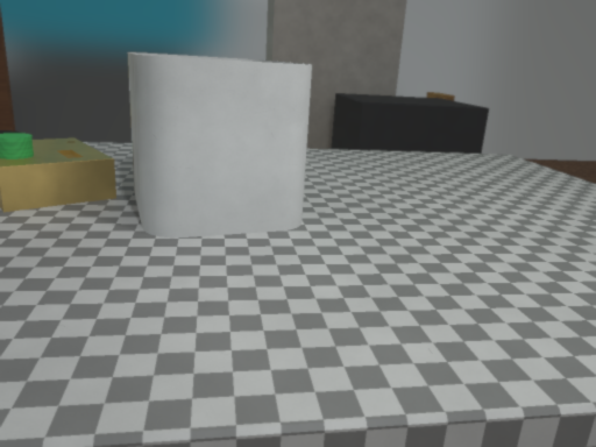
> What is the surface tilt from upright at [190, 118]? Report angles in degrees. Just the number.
0
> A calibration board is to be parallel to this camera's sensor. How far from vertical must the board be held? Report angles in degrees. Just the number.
18
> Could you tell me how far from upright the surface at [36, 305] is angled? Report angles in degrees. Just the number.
90
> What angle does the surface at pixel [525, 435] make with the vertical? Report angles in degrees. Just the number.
0
